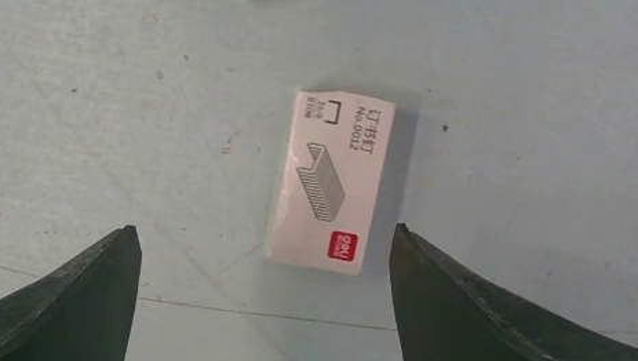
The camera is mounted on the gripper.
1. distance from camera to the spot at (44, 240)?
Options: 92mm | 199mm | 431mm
199mm
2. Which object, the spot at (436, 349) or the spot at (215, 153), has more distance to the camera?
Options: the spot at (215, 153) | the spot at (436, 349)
the spot at (215, 153)
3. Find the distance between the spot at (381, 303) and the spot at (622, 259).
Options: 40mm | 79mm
79mm
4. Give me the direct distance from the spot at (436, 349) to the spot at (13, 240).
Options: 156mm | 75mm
156mm
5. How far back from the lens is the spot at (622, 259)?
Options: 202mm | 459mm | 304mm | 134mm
202mm
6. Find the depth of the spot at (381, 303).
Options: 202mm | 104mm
202mm
